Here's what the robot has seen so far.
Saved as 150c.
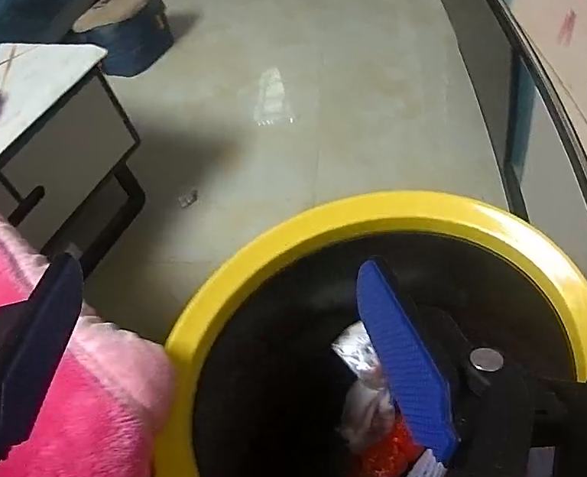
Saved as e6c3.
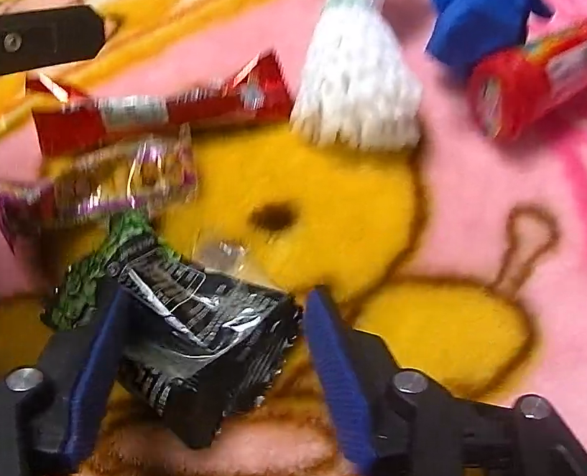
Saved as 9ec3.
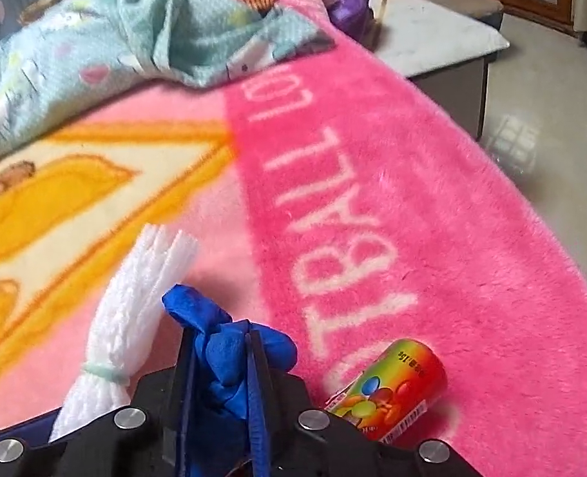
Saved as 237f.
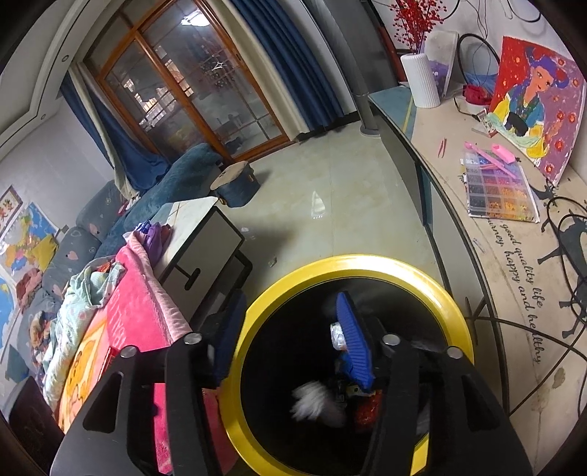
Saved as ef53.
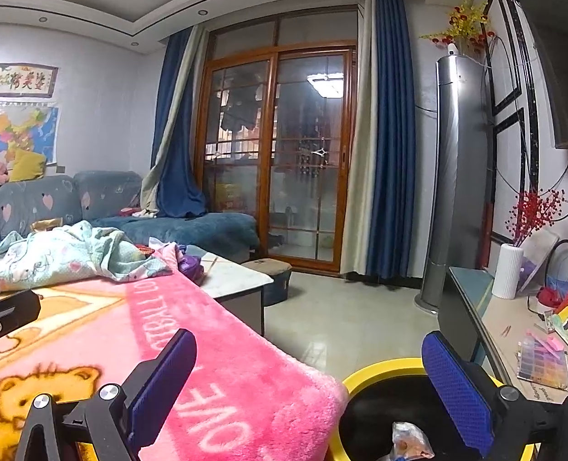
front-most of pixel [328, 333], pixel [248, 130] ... pixel [328, 333]
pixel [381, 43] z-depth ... 179.8 centimetres
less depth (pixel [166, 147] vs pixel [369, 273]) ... pixel [369, 273]
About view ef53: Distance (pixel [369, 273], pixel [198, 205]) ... 168.9 centimetres
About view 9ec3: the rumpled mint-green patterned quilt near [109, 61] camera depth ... 35.3 centimetres
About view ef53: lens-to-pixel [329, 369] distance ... 110.8 centimetres
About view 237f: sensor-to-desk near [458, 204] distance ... 31.1 centimetres
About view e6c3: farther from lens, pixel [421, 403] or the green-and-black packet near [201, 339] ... the green-and-black packet near [201, 339]
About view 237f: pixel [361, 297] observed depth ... 27.7 centimetres
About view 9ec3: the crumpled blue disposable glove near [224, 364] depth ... 10.3 centimetres
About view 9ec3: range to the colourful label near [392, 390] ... 12.2 centimetres
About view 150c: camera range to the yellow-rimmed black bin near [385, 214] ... 32.1 centimetres
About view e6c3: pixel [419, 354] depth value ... 12.6 centimetres
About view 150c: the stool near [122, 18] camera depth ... 136.0 centimetres
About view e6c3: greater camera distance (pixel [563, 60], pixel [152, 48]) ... pixel [152, 48]
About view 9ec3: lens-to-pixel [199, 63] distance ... 33.8 centimetres
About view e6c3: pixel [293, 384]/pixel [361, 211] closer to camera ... pixel [293, 384]
